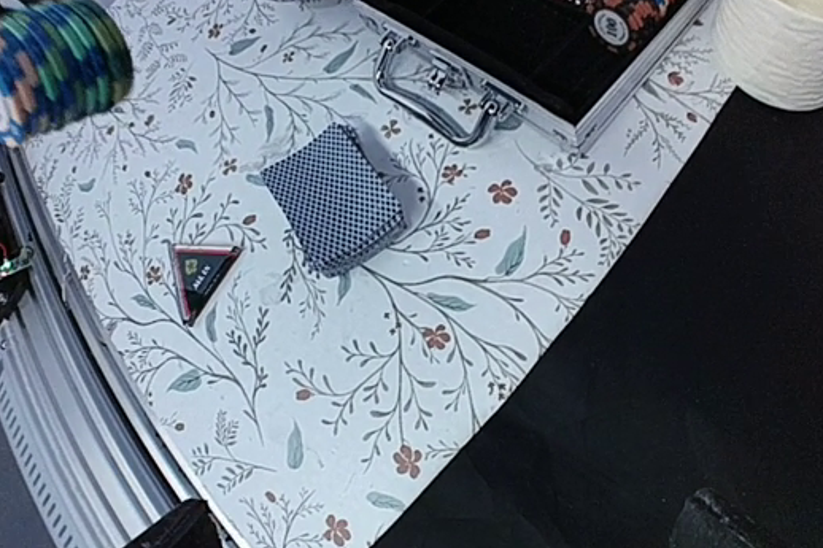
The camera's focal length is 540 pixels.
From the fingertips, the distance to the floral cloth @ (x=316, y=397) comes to 240 mm.
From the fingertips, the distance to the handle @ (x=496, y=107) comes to 265 mm.
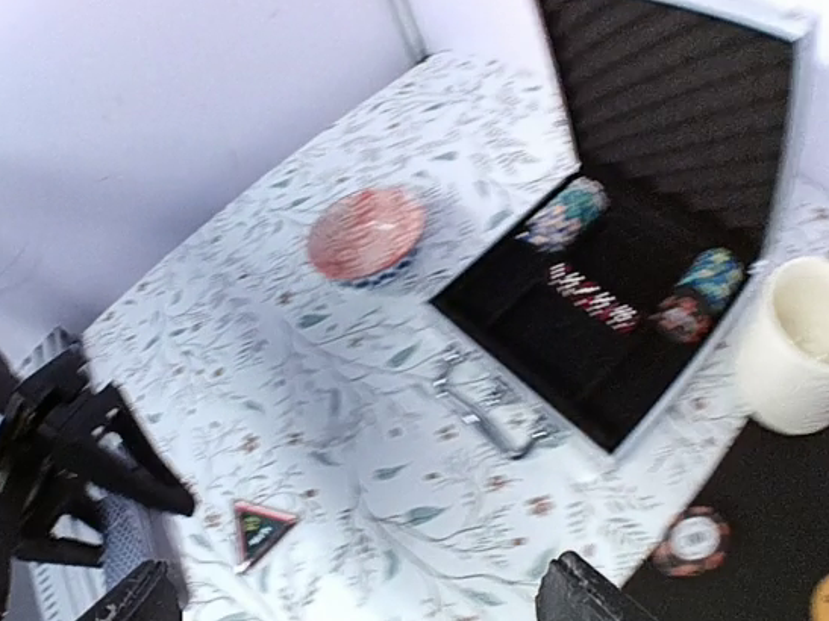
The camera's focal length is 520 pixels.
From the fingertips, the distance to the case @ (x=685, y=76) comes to 341 mm.
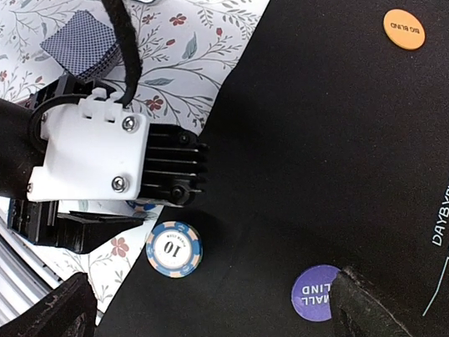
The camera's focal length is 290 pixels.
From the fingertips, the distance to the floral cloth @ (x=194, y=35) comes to 236 mm.
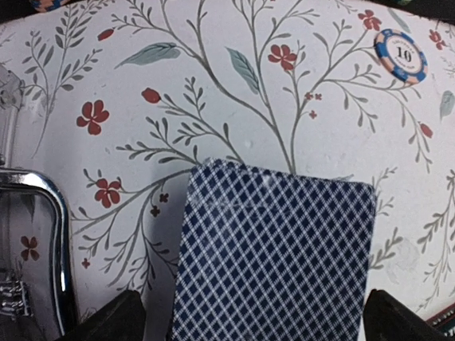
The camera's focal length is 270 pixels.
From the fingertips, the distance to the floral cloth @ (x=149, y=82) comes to 106 mm.
